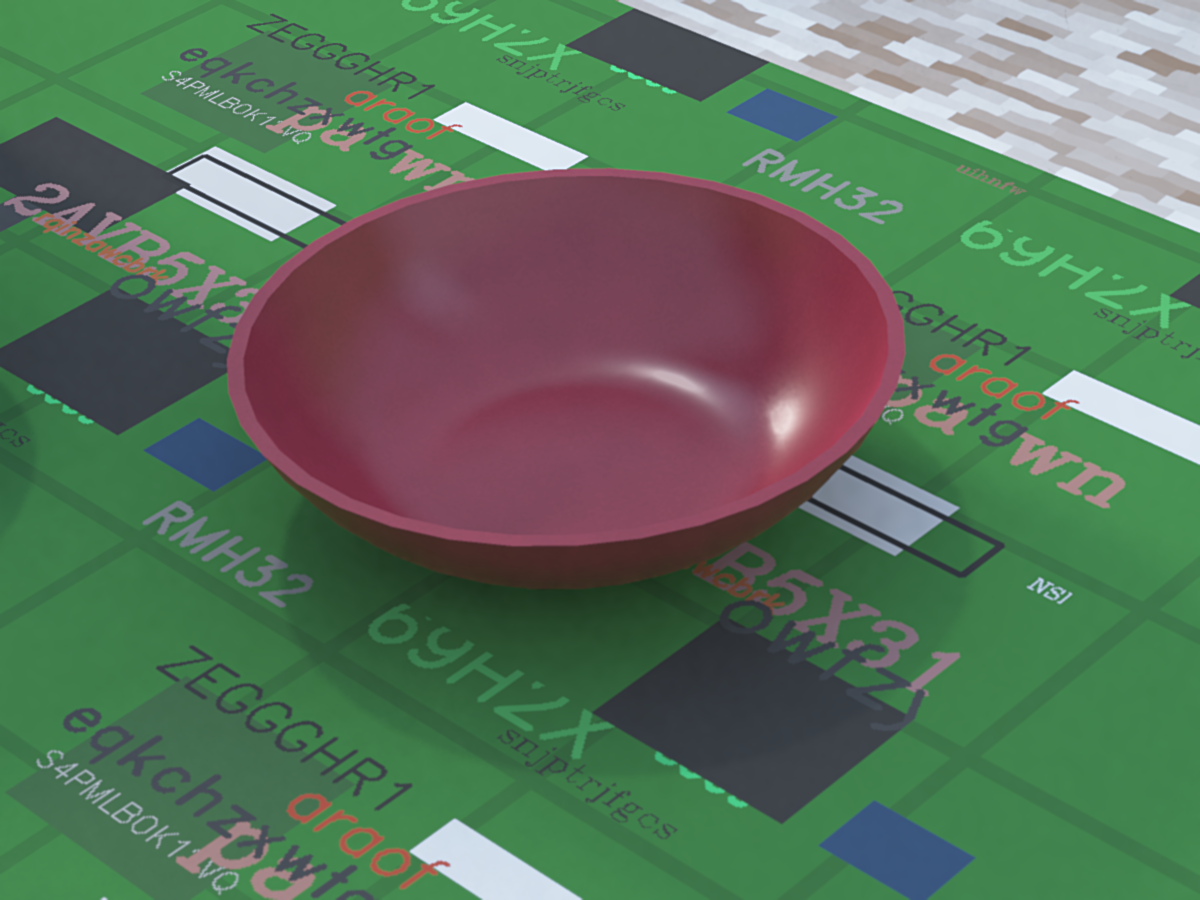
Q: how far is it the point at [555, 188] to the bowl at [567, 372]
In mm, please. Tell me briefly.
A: roughly 37 mm
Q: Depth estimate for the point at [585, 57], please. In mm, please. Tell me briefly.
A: It's about 717 mm away.
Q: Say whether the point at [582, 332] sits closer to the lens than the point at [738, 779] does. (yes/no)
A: No.
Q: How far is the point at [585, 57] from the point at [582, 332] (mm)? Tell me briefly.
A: It's about 129 mm.
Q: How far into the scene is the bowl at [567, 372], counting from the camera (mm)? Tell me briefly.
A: 603 mm from the camera.
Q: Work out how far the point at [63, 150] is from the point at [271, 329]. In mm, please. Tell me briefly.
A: Around 139 mm.
